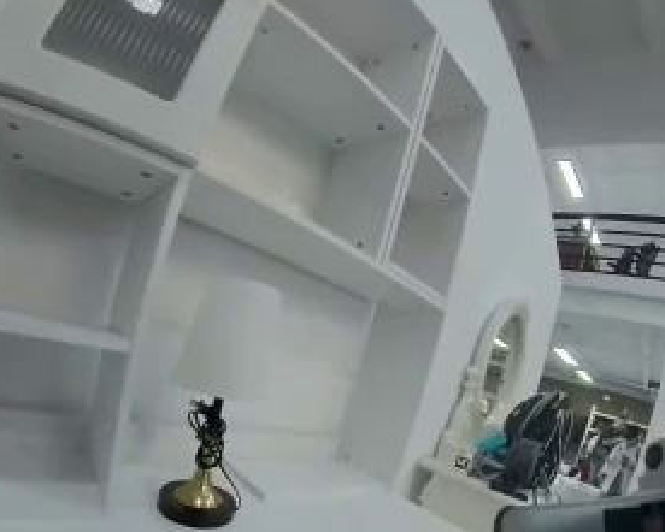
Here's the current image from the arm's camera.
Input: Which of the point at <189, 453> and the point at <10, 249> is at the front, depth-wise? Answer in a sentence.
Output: The point at <10, 249> is closest.
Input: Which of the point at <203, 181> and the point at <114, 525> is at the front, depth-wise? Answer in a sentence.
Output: The point at <114, 525> is closest.
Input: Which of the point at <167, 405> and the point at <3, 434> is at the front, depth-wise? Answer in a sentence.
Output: The point at <3, 434> is closest.
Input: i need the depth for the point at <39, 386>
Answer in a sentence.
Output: I'd estimate 522 millimetres.
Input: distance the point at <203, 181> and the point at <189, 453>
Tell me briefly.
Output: Close to 556 millimetres.
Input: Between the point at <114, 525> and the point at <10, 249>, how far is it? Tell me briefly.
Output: Around 480 millimetres, point to point.
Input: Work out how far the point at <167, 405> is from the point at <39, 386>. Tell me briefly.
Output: Best guess: 258 millimetres.
